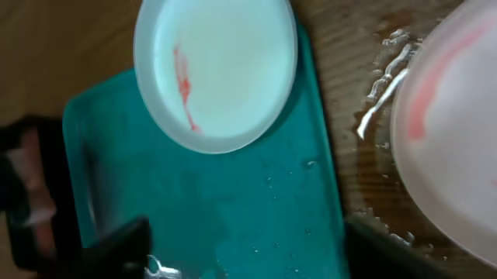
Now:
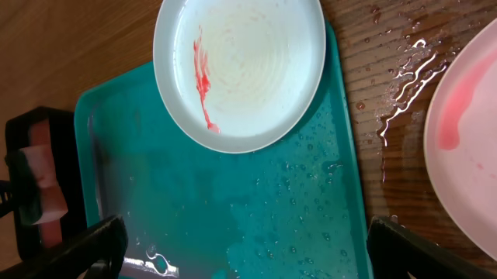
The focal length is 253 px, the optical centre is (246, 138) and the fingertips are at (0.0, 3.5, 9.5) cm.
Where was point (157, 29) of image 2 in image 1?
[136, 36]
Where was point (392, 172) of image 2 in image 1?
[366, 166]
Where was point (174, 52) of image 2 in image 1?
[155, 57]
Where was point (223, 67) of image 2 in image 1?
[203, 70]
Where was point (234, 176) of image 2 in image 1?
[218, 175]
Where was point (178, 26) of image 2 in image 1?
[157, 32]
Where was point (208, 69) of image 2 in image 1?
[189, 72]
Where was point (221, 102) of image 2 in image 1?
[203, 104]
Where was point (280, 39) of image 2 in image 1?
[256, 42]
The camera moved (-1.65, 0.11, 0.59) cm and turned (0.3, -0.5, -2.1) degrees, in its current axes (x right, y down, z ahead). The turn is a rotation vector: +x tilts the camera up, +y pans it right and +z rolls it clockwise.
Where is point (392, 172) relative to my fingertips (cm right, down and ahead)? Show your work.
Same point in image 1: (366, 166)
Lens distortion: small
With the camera's turn undone = (366, 166) rotated by (-0.3, 0.5, 2.1) degrees = (368, 172)
Shift in x = 368 - 392 = -24 px
Pixels from centre = 368 - 246 = 122 px
Depth = (focal length * move right - pixels from centre * move ahead) / shift = (253 * (-1.65) - 122 * 0.59) / (-24) = (-417.45 - 71.98) / (-24) = -489.43 / (-24) = 20.4 cm
Right of the camera = (x - centre x) * depth / focal length = (392 - 246) * 20.4 / 253 = 11.8 cm
Down from the camera = (y - centre y) * depth / focal length = (172 - 138) * 20.4 / 253 = 2.7 cm
From the fingertips = (right, down, depth) - fingertips = (11.8, 2.7, 20.4) - (0.0, 3.5, 9.5) = (11.8, -0.8, 10.9) cm
Is that point where the fingertips would close? no
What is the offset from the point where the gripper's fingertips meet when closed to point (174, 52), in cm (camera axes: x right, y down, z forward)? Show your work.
Same point in image 1: (155, 57)
Lens distortion: small
With the camera's turn undone = (155, 57) rotated by (-0.3, 0.5, 2.1) degrees = (161, 55)
Shift in x = 161 - 174 = -13 px
Pixels from centre = 161 - 246 = -85 px
Depth = (focal length * move right - pixels from centre * move ahead) / shift = (253 * (-1.65) - (-85) * 0.59) / (-13) = (-417.45 - (-50.15)) / (-13) = -367.3 / (-13) = 28.3 cm
Right of the camera = (x - centre x) * depth / focal length = (174 - 246) * 28.3 / 253 = -8.1 cm
Down from the camera = (y - centre y) * depth / focal length = (52 - 138) * 28.3 / 253 = -9.6 cm
From the fingertips = (right, down, depth) - fingertips = (-8.1, -9.6, 28.3) - (0.0, 3.5, 9.5) = (-8.1, -13.1, 18.8) cm
Is that point where the fingertips would close? no
